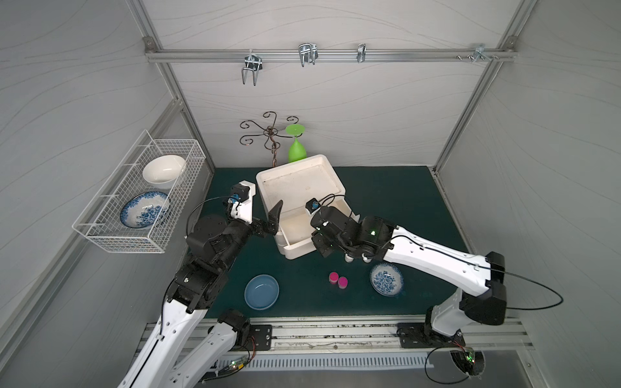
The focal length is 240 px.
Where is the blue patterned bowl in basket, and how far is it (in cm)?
(146, 209), 66.3 cm
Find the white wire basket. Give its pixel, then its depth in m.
(136, 205), 0.648 m
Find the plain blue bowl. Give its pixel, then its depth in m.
(261, 292), 0.821 m
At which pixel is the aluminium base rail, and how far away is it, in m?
(286, 335), 0.759 m
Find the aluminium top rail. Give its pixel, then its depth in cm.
(324, 55), 81.3 cm
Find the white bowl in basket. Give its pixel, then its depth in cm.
(163, 171), 74.7 cm
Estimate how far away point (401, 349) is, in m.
0.738
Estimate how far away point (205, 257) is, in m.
0.439
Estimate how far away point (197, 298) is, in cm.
42.5
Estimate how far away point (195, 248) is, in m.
0.428
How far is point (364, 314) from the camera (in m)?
0.804
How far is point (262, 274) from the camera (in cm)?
84.6
